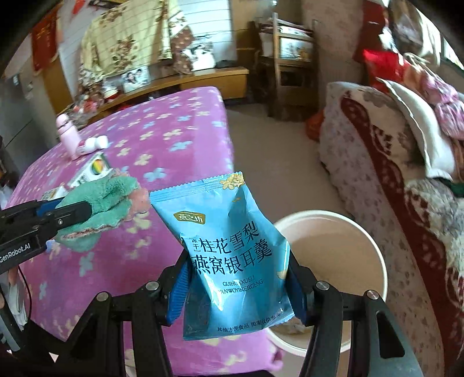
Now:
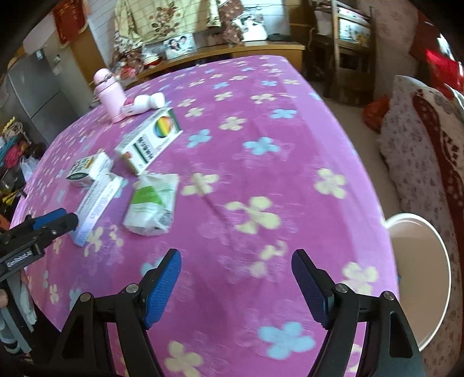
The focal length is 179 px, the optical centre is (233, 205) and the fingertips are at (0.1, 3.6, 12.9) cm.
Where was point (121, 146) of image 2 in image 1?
[71, 181]
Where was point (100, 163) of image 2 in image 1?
[59, 195]
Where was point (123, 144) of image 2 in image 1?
[72, 181]
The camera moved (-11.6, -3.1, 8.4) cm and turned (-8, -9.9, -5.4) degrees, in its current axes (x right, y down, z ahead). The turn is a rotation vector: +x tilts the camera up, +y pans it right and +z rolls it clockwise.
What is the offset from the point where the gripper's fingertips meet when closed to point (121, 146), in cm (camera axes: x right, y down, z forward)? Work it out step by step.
Match in image 1: (71, 181)
Lens distortion: too large to triangulate
Estimated depth ≈ 19.8 cm
Right of the camera ≈ -15.3 cm
Down from the camera ≈ -8.1 cm
Offset = (right, down, depth) - fingertips = (-15.3, -8.1, 19.8) - (0.1, 3.6, 12.9) = (-15.4, -11.7, 6.9) cm
Would the fingertips close on that exact spot? no
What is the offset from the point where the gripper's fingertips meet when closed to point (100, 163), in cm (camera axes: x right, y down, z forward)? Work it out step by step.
Match in image 1: (59, 195)
Lens distortion: too large to triangulate
Estimated depth ≈ 22.8 cm
Right of the camera ≈ -21.9 cm
Down from the camera ≈ -6.9 cm
Offset = (right, down, depth) - fingertips = (-21.9, -6.9, 22.8) - (0.1, 3.6, 12.9) = (-22.0, -10.5, 9.9) cm
Would the fingertips close on that exact spot? no
